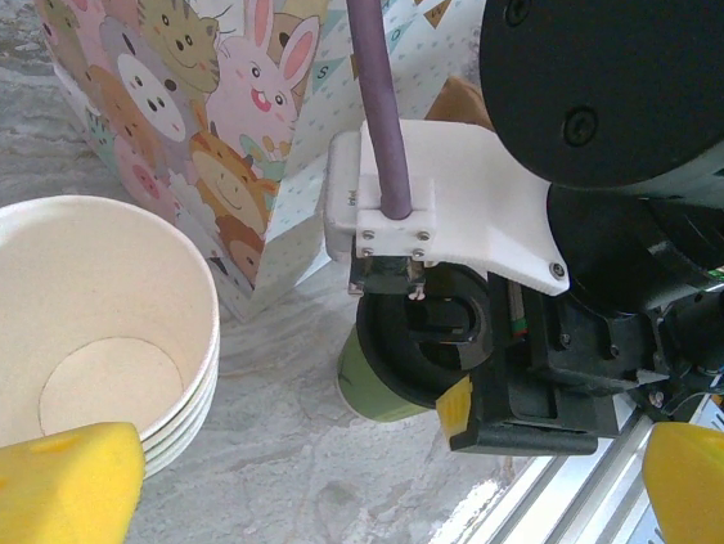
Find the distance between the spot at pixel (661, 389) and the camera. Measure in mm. 431 millimetres
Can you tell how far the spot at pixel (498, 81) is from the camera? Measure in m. 0.091 metres
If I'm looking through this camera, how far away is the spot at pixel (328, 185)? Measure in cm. 15.2 centimetres
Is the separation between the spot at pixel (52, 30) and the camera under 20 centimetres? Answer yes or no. No
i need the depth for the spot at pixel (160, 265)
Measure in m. 0.195 metres
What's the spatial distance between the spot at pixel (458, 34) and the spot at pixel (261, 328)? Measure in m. 0.229 metres
